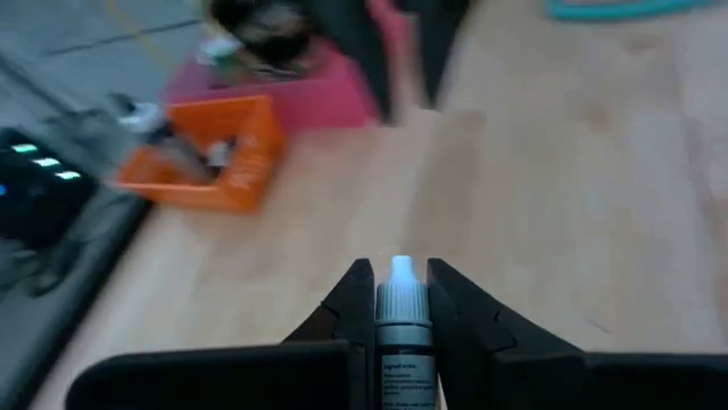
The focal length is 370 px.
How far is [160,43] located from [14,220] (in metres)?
1.796

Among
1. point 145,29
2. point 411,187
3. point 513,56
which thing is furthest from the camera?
point 145,29

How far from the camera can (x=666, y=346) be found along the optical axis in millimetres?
195

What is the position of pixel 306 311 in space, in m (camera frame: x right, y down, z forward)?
(-0.046, 0.078, 0.282)

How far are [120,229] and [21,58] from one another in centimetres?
514.5

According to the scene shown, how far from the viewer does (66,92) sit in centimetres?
305.5

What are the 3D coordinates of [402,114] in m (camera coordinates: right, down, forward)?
(0.034, -0.093, 0.363)

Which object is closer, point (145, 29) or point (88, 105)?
point (88, 105)

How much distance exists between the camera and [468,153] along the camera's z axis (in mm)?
310

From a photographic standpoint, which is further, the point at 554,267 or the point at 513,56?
the point at 513,56

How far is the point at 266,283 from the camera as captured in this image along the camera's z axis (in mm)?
308

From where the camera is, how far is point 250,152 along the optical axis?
33.8 cm

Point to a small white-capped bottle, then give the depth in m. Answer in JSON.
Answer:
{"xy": [404, 330], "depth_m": 0.086}

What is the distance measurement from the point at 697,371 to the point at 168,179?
0.460 metres

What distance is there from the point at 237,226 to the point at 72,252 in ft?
6.794

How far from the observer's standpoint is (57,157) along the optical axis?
199.6 cm

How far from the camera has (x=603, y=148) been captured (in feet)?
0.884

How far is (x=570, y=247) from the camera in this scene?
0.240 metres
